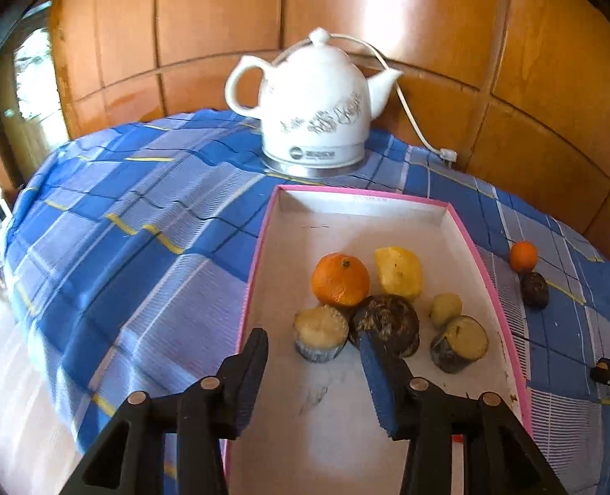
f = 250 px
<question>What's the distance from my viewpoint to the kettle at pixel (315,104), in millimetres? Answer in a sentence.</question>
<answer>The camera sees the kettle at pixel (315,104) at a depth of 261 millimeters.</answer>
<question>Quick check: how far is the kettle at pixel (315,104) from pixel (241,398), in millimetres? Answer in a sentence.</question>
<answer>Pixel (241,398) lies at a distance from the kettle at pixel (315,104) of about 289 millimeters.</answer>
<question>Estimate, in the real 3D scene, the distance from pixel (330,256) to pixel (339,259). Use millimetres. Answer in a sentence.</question>
<answer>Taking depth into account, pixel (330,256) and pixel (339,259) are 8 millimeters apart.</answer>
